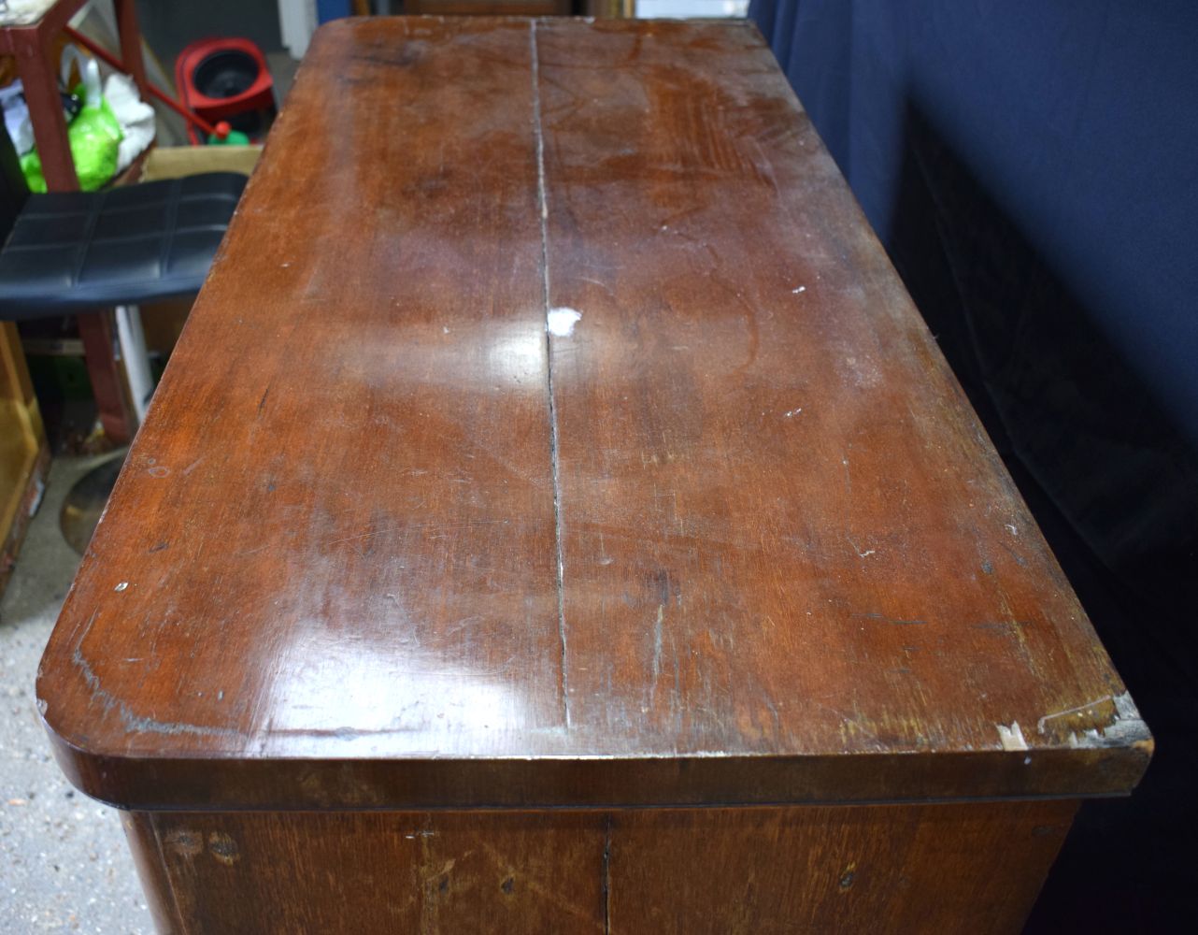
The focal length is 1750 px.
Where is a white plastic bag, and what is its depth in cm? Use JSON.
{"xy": [130, 118], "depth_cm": 364.5}
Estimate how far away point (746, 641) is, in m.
1.99
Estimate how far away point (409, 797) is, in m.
1.94
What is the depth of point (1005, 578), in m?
2.05
